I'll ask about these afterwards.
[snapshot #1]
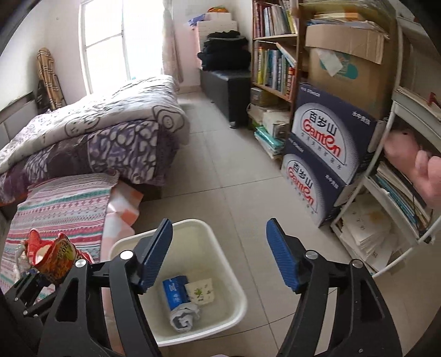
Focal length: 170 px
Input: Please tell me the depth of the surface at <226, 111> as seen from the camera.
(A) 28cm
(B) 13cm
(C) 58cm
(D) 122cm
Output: (D) 122cm
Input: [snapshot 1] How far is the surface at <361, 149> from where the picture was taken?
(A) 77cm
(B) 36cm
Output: (B) 36cm
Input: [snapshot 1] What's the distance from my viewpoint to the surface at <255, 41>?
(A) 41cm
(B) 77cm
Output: (B) 77cm
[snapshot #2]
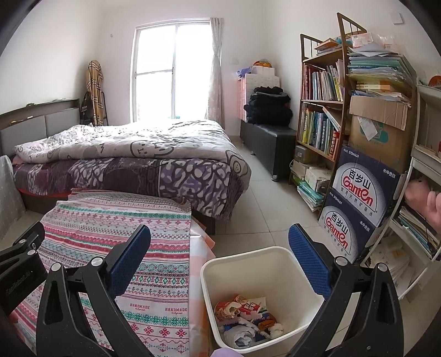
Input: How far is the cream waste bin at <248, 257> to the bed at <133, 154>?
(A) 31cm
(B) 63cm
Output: (B) 63cm
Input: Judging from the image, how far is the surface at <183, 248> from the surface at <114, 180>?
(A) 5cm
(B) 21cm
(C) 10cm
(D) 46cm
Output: (D) 46cm
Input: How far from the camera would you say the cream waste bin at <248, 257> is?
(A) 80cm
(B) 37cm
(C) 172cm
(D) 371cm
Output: (B) 37cm
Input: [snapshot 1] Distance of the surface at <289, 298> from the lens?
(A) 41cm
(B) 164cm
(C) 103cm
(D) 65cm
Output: (A) 41cm
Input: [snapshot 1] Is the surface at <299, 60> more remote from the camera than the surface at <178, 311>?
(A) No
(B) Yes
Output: (B) Yes
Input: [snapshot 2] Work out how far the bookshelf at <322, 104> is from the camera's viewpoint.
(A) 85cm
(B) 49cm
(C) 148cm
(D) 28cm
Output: (A) 85cm
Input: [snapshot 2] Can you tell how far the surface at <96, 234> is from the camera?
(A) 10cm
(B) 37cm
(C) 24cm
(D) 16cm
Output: (B) 37cm
